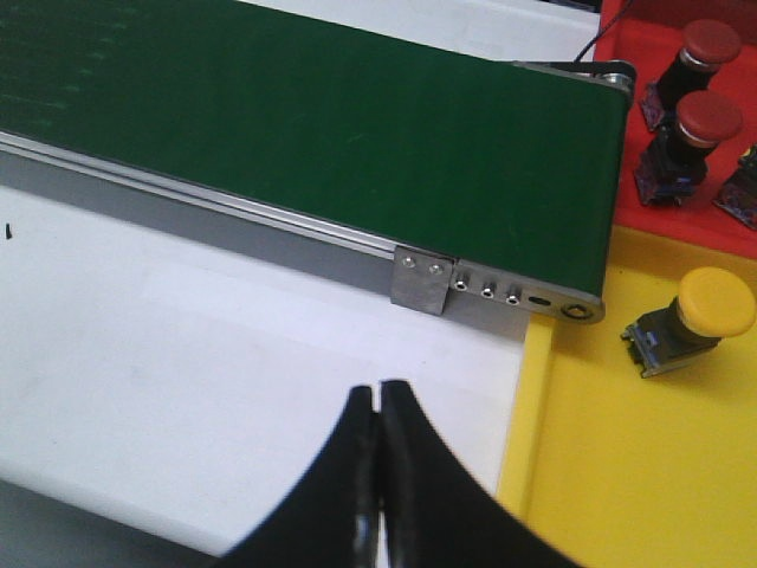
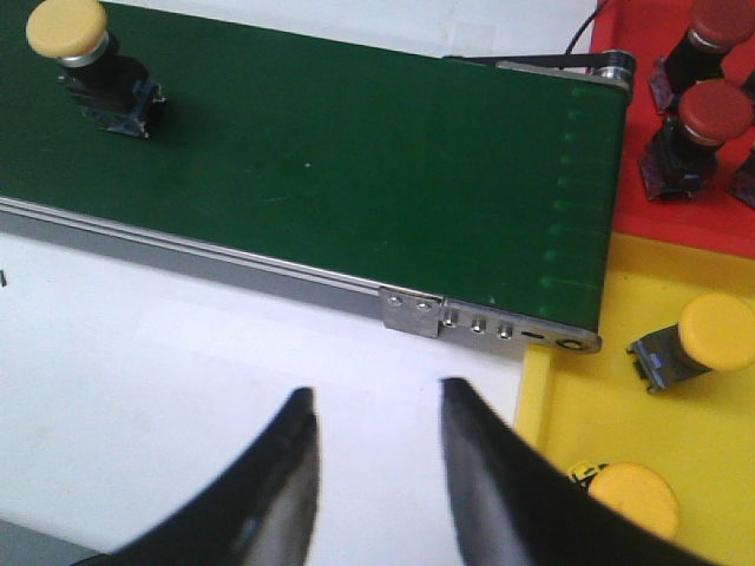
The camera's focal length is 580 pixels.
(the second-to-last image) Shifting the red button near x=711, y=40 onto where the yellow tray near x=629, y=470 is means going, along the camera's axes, 3.1 in left, 10.3 in down and 2.2 in back.
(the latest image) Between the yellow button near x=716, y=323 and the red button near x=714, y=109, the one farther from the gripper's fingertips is the red button.
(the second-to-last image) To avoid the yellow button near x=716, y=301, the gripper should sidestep left.
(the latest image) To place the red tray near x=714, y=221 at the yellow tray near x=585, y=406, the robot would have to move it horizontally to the left in the image.
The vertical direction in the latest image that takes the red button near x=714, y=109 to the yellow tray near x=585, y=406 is down.
